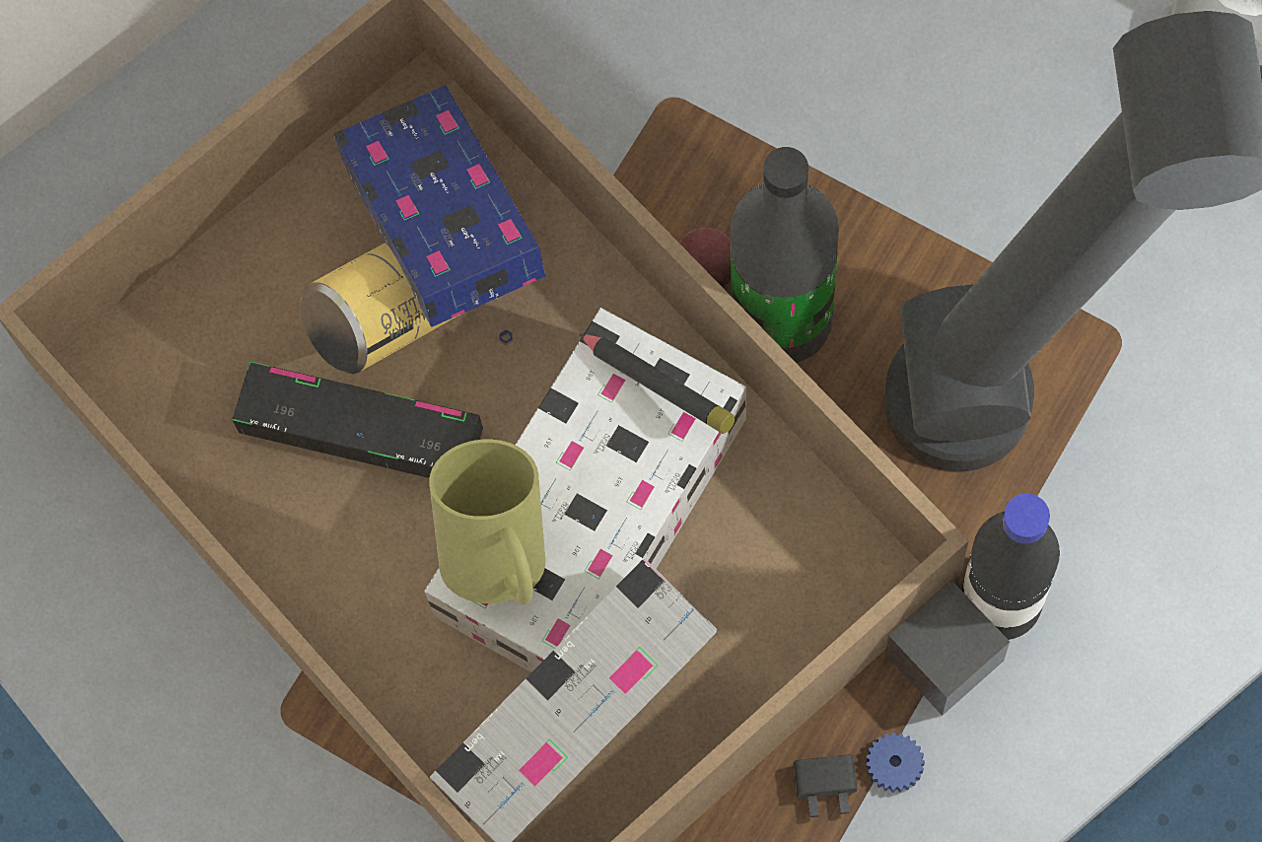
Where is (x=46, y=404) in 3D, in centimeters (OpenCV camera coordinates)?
(-44.2, -1.2, 238.4)

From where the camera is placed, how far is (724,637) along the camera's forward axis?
7.565ft

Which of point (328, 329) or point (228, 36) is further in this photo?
point (228, 36)

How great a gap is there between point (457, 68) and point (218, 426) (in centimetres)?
32.8

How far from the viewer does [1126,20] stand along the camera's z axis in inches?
96.23

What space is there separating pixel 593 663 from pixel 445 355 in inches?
13.04

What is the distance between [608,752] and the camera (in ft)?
7.49

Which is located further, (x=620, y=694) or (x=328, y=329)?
(x=328, y=329)

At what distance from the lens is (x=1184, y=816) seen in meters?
3.19

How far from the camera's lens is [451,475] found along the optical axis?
86.58 inches

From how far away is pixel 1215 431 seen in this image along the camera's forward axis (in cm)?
234.2

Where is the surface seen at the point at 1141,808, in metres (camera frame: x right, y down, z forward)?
(0.517, 0.393, 3.194)

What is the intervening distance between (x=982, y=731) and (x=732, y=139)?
49.7 centimetres

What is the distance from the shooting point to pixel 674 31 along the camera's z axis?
2456 millimetres

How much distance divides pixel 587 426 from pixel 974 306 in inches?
12.06

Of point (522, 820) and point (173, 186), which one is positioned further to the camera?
point (173, 186)

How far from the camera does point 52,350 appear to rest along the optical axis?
2380 mm
